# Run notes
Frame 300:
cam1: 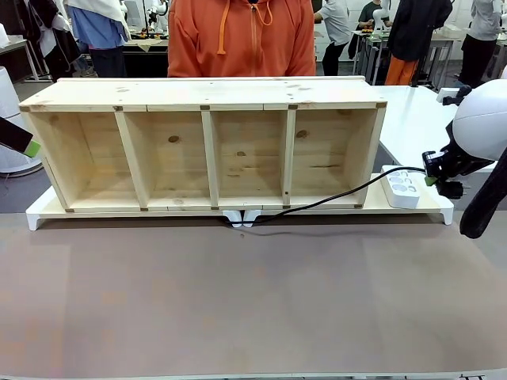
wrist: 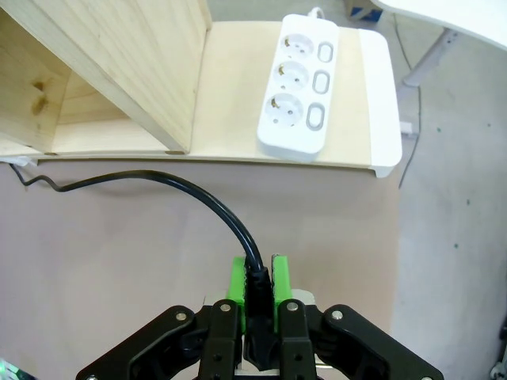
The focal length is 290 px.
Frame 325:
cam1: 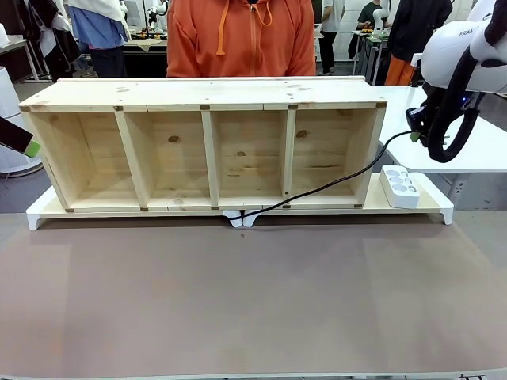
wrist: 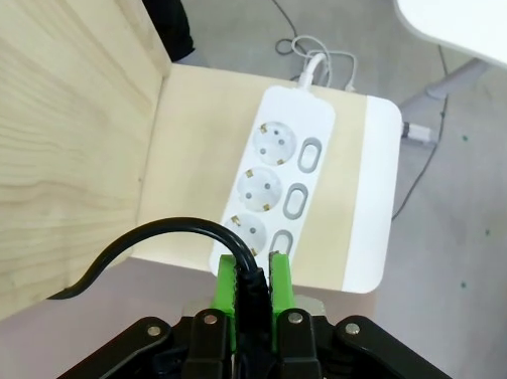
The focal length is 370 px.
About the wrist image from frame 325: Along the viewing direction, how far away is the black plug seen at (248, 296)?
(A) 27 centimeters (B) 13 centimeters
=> (B)
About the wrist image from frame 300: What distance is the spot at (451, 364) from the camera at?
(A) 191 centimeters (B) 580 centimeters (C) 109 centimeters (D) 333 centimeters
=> (C)
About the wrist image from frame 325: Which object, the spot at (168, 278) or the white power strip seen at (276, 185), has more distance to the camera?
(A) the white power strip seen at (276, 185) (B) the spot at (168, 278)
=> (B)
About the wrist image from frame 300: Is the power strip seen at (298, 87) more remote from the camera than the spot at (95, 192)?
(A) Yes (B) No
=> (B)
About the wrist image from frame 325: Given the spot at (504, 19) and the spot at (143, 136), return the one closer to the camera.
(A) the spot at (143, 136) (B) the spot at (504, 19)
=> (A)
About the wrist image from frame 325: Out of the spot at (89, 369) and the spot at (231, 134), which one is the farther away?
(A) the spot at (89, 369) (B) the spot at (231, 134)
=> (B)
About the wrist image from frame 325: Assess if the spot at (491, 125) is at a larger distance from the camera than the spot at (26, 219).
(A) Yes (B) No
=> (A)
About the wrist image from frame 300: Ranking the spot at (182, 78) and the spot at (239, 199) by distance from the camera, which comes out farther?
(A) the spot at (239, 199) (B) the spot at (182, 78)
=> (A)
